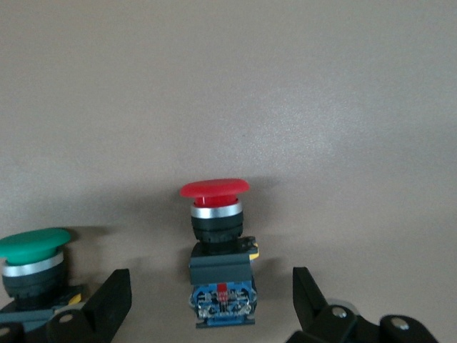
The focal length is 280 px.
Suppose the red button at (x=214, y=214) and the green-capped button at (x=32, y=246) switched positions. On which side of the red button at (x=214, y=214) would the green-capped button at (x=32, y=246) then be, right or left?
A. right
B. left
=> A
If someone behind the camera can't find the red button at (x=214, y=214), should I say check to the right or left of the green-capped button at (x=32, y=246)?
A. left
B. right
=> B
